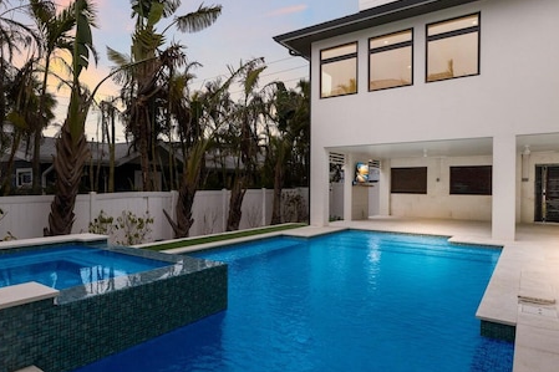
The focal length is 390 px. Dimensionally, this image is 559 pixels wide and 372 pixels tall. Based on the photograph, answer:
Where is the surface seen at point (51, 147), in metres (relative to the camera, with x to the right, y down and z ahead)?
(-11.88, -2.01, 19.47)

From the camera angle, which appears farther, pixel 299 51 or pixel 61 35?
pixel 299 51

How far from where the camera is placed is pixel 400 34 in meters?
12.8

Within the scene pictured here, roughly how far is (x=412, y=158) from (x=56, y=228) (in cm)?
1544

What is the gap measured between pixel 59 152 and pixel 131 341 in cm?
566

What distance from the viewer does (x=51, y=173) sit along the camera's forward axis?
765 inches

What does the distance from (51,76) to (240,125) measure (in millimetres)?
6247

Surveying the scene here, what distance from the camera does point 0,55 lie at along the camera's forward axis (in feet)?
27.5

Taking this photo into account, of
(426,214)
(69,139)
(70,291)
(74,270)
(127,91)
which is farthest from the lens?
(426,214)

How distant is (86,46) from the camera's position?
8619mm

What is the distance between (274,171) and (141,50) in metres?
6.98

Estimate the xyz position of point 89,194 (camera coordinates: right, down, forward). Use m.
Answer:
(-4.69, 0.22, 9.29)

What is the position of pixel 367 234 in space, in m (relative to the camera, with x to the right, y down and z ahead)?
(2.83, 1.58, 13.21)

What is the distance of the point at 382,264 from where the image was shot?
8902 mm

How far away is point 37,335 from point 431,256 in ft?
28.4

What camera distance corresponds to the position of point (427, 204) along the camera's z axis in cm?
1858

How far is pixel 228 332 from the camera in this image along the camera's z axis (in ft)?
15.9

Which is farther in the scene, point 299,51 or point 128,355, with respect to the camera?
point 299,51

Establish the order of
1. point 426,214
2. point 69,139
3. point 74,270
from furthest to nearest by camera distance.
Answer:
point 426,214 → point 69,139 → point 74,270

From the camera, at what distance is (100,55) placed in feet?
34.2

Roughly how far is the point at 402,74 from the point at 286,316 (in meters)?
9.79

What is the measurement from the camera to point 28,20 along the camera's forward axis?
341 inches

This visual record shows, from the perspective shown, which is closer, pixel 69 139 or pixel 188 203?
pixel 69 139
